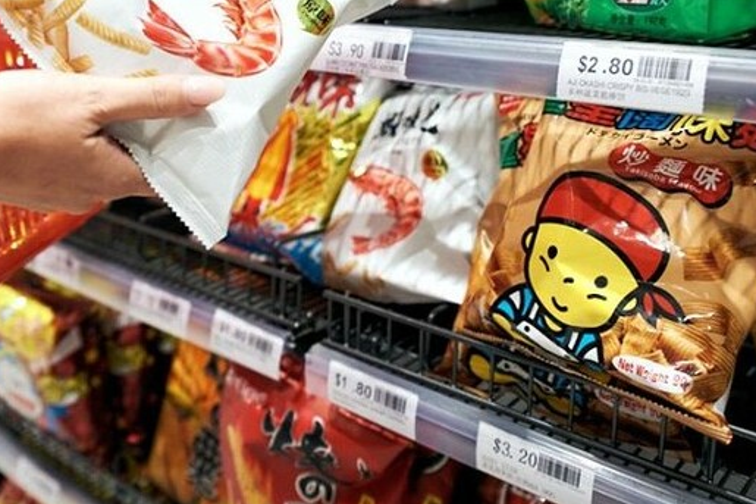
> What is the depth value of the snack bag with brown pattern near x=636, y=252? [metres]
Close to 0.587 m.
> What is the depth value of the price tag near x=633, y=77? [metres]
Close to 0.556 m.
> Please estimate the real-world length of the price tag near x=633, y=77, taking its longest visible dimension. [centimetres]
I'd put the price tag near x=633, y=77 at 7.0 cm.
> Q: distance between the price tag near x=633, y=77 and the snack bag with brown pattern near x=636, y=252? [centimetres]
Looks like 9.3 cm.
